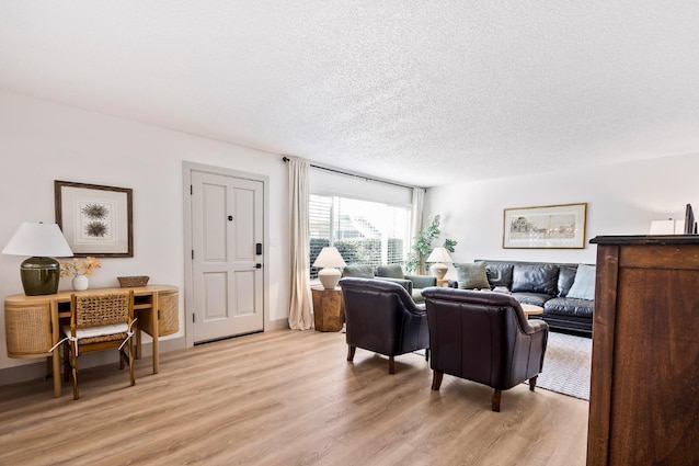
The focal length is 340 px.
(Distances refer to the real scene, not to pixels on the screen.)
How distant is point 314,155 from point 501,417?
378 centimetres

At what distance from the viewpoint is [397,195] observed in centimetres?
704

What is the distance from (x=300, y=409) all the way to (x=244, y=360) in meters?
1.29

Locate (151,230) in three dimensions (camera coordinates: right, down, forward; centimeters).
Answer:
(-219, -2, 380)

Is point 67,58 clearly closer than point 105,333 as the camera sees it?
Yes

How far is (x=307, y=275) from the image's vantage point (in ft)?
16.7

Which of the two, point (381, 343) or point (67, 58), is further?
point (381, 343)

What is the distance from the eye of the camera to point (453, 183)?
23.2ft

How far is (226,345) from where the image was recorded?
13.6ft

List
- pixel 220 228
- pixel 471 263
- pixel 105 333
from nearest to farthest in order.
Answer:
pixel 105 333 < pixel 220 228 < pixel 471 263

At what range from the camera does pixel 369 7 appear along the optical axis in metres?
1.83

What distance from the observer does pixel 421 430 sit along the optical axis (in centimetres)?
234

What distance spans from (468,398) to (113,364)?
3456 mm

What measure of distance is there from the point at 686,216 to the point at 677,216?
254mm

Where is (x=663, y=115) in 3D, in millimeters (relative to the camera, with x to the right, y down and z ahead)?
(3006, -1122, 3291)

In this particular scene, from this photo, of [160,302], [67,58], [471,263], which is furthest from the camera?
[471,263]

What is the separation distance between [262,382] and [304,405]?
0.60 m

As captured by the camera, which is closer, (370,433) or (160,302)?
(370,433)

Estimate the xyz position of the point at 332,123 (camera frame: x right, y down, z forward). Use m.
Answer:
(-0.18, -1.15, 3.60)

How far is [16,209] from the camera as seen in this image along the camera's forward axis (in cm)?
302

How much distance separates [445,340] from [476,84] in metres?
2.08

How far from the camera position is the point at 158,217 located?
151 inches

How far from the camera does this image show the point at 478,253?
6.73 metres
